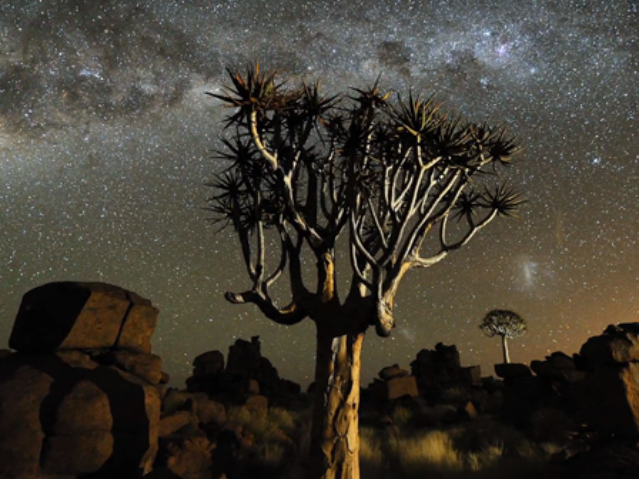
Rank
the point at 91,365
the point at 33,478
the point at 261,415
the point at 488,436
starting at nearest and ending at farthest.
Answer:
the point at 33,478 → the point at 91,365 → the point at 488,436 → the point at 261,415

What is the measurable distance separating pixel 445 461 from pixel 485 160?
21.8 feet

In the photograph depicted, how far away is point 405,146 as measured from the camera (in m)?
8.92

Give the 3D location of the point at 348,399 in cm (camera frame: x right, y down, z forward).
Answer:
(52, 281, 868)

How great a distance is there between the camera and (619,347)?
9411mm

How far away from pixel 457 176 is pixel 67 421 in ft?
26.3

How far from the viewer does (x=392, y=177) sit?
9190 millimetres

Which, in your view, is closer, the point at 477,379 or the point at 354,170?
the point at 354,170

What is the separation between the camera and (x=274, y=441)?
13.2 meters

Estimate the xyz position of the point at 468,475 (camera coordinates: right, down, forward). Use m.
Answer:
(2.97, 4.70, 9.66)

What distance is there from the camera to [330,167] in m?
9.90

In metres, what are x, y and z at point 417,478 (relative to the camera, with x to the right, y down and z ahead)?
(2.02, 4.90, 10.05)

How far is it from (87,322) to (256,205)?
3944 mm

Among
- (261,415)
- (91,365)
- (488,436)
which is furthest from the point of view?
(261,415)

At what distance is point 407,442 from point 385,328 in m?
6.01

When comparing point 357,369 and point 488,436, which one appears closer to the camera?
point 357,369

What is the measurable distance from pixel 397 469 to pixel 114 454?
18.9ft

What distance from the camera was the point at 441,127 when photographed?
366 inches

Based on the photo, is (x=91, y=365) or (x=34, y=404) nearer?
(x=34, y=404)

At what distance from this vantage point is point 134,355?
10.6 meters

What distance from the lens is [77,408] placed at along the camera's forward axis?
8.29 metres

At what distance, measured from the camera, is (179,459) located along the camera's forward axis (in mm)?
9272

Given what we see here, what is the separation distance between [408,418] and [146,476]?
10.9m
